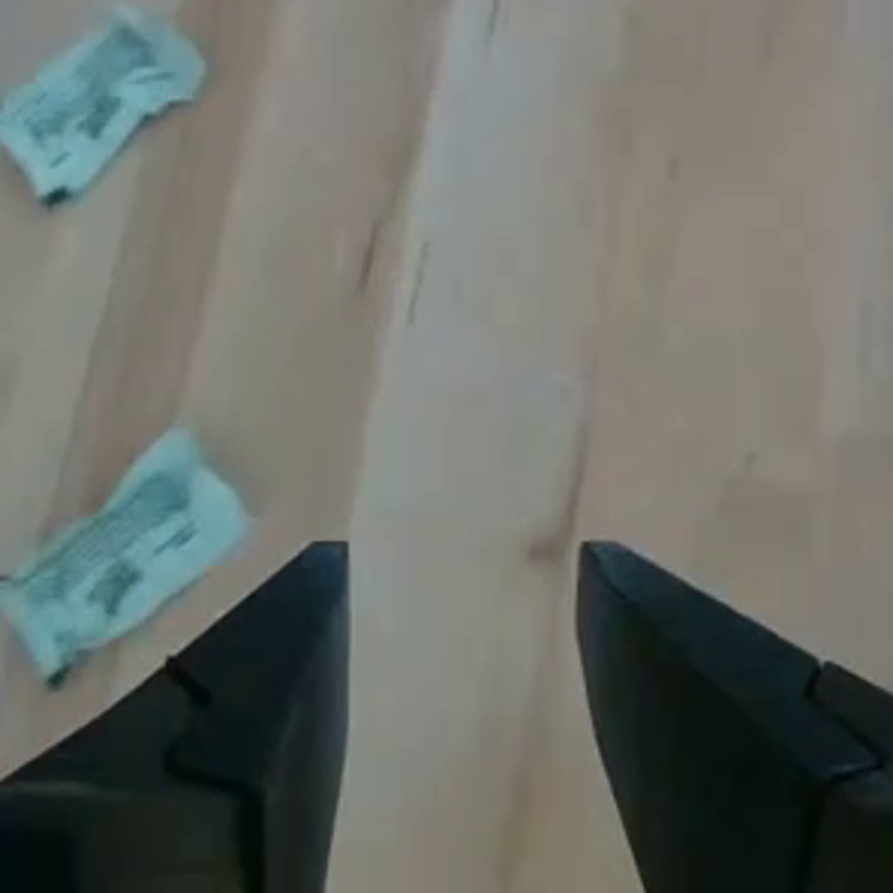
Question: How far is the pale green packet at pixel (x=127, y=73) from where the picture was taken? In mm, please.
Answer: Roughly 246 mm

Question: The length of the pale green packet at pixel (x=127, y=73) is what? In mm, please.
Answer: Roughly 52 mm

